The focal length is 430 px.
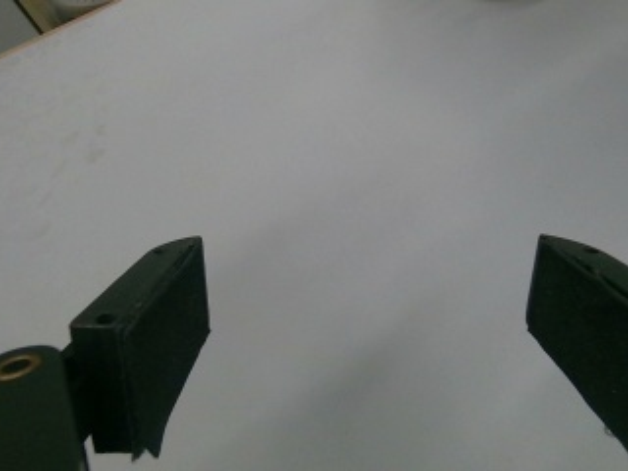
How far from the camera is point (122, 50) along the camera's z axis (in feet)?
1.048

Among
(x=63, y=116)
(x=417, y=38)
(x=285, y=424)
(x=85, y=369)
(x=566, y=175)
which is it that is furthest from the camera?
(x=63, y=116)

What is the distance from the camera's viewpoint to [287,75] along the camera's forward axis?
26.1 centimetres

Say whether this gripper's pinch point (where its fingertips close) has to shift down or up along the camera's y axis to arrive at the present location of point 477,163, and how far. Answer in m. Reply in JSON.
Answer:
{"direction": "up", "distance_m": 0.040}

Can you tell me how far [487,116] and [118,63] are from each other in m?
0.256

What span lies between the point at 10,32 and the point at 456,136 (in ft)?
4.482

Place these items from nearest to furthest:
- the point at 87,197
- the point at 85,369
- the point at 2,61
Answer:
the point at 85,369 → the point at 87,197 → the point at 2,61

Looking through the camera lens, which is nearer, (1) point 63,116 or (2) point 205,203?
(2) point 205,203

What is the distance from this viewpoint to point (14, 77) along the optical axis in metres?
0.327

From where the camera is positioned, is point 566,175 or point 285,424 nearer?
point 285,424

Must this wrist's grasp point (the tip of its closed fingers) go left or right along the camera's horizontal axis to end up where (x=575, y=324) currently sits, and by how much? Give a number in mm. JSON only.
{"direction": "right", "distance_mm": 40}

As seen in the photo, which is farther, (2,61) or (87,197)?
(2,61)

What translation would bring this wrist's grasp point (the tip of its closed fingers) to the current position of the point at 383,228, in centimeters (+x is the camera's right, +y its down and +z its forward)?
(1.8, -1.0, 7.2)

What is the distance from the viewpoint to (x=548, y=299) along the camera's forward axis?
3.58 inches

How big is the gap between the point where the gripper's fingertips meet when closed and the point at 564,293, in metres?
0.048

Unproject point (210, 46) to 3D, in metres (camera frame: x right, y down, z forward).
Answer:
(-0.072, -0.132, 0.298)

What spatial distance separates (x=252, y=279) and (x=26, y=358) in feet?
0.391

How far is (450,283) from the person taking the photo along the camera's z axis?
0.164 m

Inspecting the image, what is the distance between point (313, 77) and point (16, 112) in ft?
0.695

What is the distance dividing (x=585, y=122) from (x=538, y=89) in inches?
1.20

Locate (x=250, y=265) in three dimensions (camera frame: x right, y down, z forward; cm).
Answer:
(-2.8, 1.3, 18.9)

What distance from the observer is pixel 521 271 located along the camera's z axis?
6.34 inches

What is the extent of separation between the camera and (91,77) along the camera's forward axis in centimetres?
30.6

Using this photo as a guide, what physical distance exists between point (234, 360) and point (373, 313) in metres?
0.057

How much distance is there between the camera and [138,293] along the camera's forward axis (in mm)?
75

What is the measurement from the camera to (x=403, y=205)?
19.0cm

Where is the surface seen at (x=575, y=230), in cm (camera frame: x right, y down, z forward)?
(10.4, -0.2, 16.6)
